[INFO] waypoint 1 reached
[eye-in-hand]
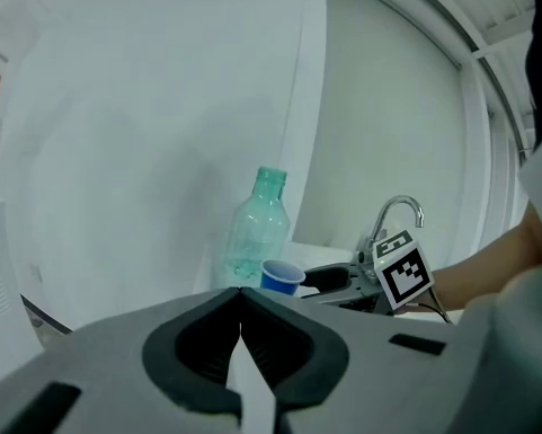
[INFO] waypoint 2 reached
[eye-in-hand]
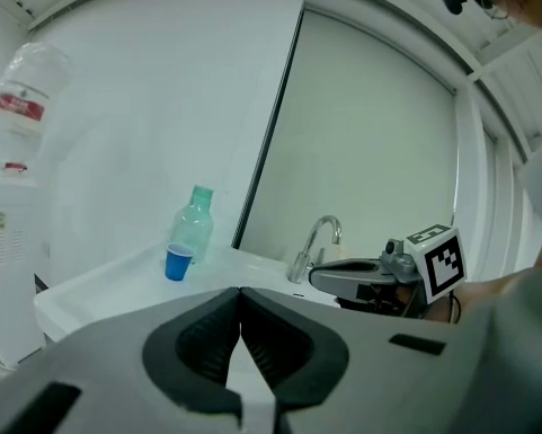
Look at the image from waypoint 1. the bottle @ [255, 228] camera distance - 33.4 centimetres
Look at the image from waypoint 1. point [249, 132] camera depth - 43.8 centimetres
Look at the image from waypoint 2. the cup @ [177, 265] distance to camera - 35.8 centimetres
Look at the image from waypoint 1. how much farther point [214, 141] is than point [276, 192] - 7.2 centimetres
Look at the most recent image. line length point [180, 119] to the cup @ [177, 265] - 58.7 centimetres
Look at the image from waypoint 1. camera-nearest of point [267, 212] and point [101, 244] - Point [267, 212]
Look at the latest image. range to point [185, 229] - 45.4 centimetres
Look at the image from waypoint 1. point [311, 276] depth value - 30.9 centimetres
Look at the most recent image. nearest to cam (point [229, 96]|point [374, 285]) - Point [374, 285]
